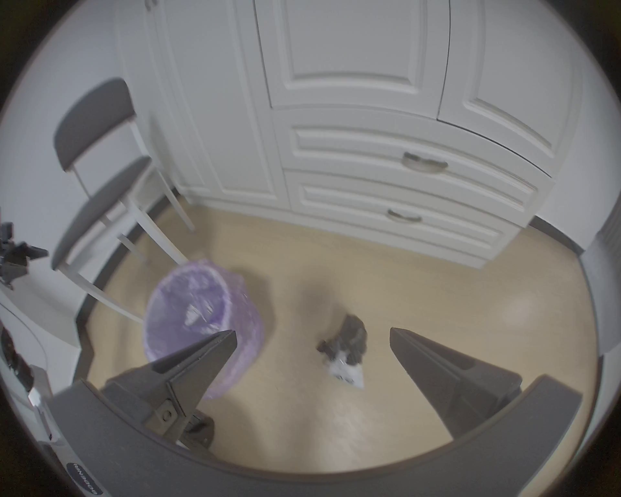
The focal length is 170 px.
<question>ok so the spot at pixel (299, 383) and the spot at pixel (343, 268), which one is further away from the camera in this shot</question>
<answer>The spot at pixel (343, 268)</answer>
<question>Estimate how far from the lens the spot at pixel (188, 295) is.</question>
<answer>343 mm</answer>
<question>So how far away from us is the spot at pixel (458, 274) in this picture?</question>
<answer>501 mm</answer>
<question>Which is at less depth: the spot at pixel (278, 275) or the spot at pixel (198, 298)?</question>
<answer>The spot at pixel (198, 298)</answer>
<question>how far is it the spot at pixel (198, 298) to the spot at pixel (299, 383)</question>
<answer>337 mm</answer>
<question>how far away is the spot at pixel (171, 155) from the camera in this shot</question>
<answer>607 mm</answer>
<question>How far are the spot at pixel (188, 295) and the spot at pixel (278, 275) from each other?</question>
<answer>297 mm</answer>
